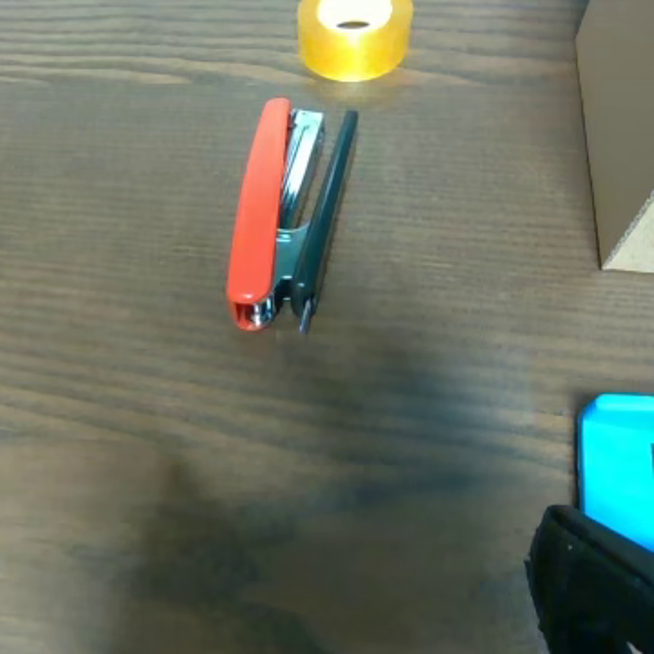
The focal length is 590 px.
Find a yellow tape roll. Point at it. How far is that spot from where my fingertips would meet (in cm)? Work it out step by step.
Where the fingertips would meet: pixel (245, 537), depth ≈ 9.5 cm
Yellow tape roll: pixel (353, 29), depth ≈ 25.4 cm
Forward = object depth - fingertip depth = 25.4 - 9.5 = 15.9 cm
Right of the fingertips ≈ 4.5 cm
Down from the fingertips ≈ -16.3 cm
Straight-line distance = √(forward² + right² + down²) = √(15.9² + 4.5² + (-16.3)²) = 23.2 cm
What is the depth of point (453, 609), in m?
0.162
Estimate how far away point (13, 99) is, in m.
0.293
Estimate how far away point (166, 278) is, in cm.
22.8
